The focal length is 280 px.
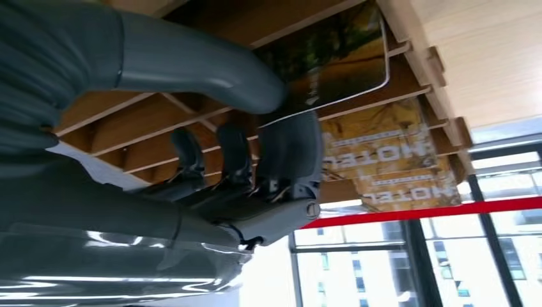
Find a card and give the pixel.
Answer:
[332,64]

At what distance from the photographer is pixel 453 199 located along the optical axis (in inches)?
7.31

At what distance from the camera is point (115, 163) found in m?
0.195

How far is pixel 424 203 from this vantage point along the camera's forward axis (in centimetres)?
19.3

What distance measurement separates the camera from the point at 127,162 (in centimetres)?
19.9

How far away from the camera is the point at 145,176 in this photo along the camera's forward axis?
210 millimetres
